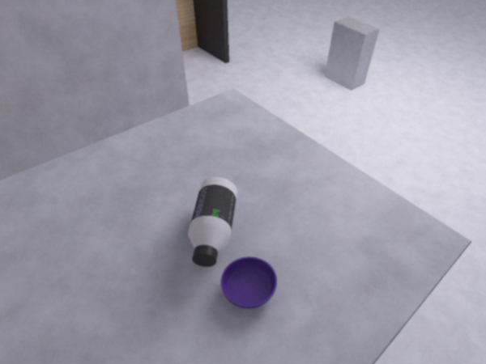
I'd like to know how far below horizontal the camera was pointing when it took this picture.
44 degrees
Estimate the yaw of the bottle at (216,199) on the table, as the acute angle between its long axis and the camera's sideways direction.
84 degrees
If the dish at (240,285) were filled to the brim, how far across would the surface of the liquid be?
64mm
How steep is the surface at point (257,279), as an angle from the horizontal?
0 degrees
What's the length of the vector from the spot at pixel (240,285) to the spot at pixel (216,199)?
117mm
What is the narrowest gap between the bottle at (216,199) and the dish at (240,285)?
13mm
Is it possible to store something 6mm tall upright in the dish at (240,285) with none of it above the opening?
Yep
